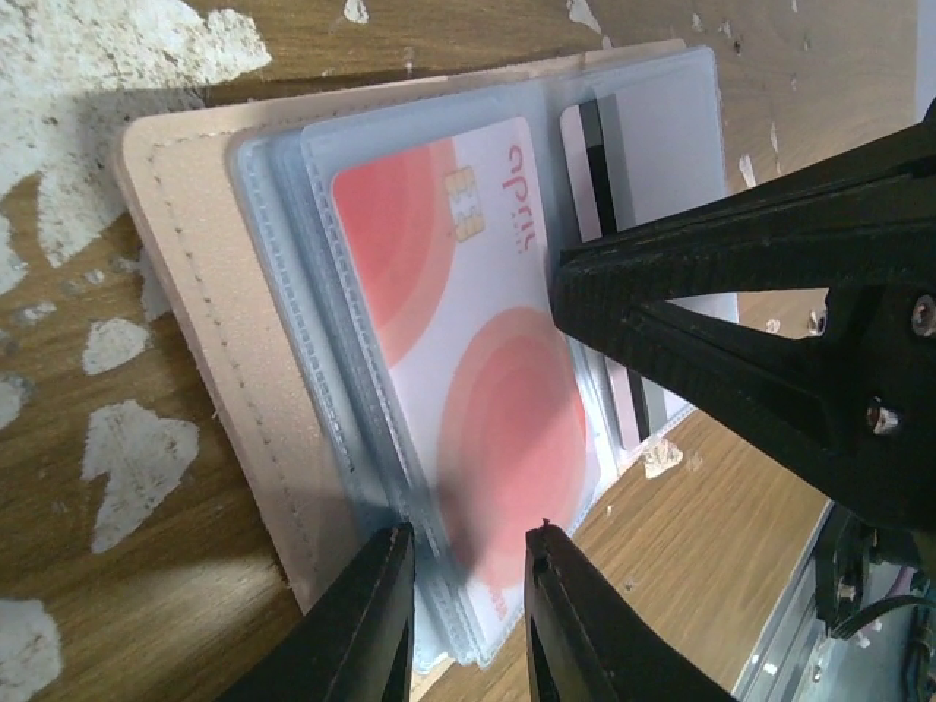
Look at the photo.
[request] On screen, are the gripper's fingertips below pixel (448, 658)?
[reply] no
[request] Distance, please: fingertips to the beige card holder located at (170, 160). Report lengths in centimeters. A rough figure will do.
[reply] 7 cm
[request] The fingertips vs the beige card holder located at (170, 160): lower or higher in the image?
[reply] lower
